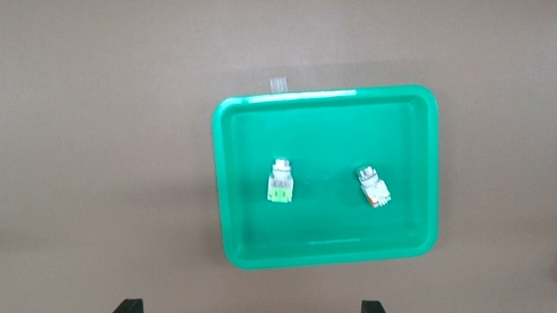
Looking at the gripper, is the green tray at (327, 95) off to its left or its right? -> I'm going with right.
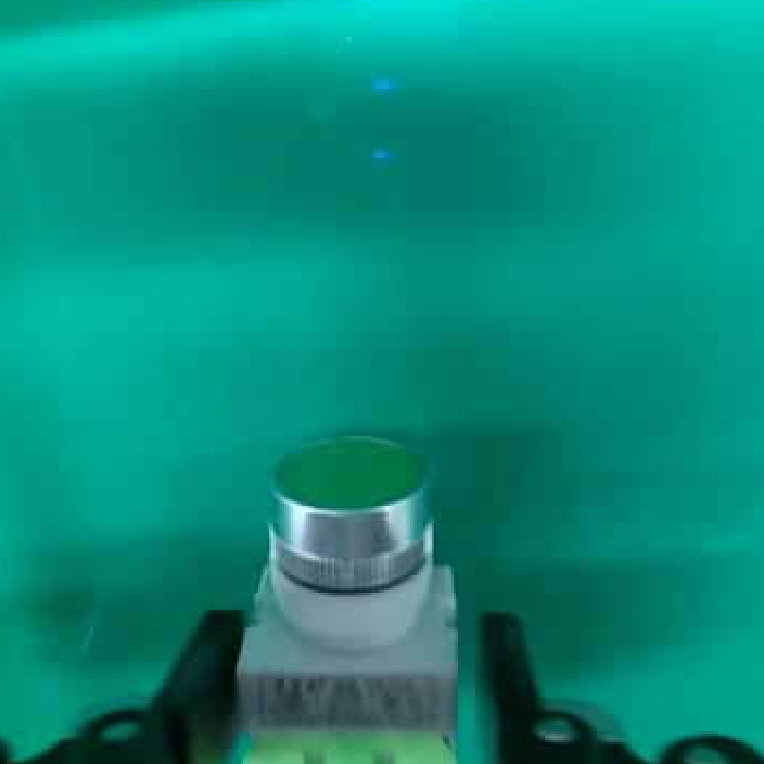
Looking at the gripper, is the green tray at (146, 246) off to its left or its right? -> I'm going with left.
